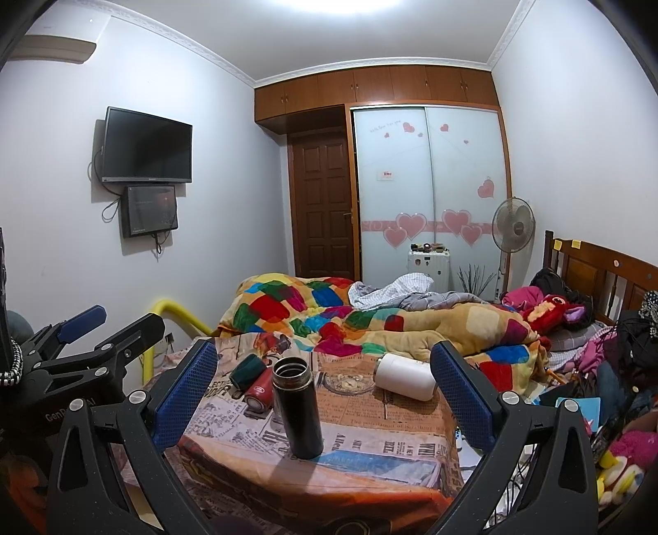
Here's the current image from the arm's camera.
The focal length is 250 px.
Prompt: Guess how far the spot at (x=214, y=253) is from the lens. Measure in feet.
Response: 6.3

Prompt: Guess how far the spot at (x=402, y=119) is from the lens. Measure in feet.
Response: 6.5

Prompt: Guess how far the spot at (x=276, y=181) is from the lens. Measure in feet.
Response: 9.6

